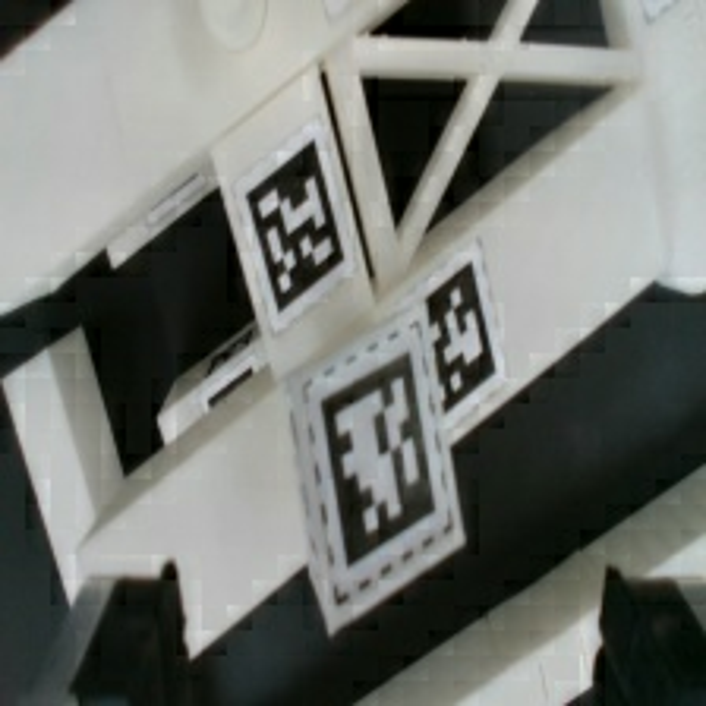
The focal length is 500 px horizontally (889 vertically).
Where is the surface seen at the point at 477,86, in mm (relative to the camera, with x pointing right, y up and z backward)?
(34, 42, -141)

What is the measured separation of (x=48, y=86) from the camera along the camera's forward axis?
12.7 cm

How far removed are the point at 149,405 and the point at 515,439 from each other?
7.12 inches

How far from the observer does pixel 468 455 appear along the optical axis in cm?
25.1

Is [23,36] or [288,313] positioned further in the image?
[23,36]

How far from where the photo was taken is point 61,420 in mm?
210

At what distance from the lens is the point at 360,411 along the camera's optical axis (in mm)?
104

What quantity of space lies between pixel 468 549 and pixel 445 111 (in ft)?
0.406

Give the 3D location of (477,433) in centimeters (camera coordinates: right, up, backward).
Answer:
(6.0, -2.4, -25.0)

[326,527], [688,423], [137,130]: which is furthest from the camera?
[688,423]

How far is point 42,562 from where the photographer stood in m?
0.246

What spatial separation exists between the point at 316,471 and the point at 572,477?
0.195m

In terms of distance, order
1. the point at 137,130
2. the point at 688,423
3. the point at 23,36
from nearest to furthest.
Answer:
the point at 137,130
the point at 23,36
the point at 688,423

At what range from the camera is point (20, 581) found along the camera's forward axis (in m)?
0.247

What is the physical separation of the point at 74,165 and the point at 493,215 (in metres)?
0.112

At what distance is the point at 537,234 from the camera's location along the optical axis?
0.457 feet

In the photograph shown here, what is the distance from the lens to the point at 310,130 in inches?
5.25

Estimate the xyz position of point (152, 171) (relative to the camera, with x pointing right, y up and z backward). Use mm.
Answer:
(-54, 26, -132)

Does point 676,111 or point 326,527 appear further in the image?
point 676,111

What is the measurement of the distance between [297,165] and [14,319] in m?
0.177

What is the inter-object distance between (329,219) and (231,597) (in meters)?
0.068

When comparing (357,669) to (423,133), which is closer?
(423,133)

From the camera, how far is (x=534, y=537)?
10.15 inches
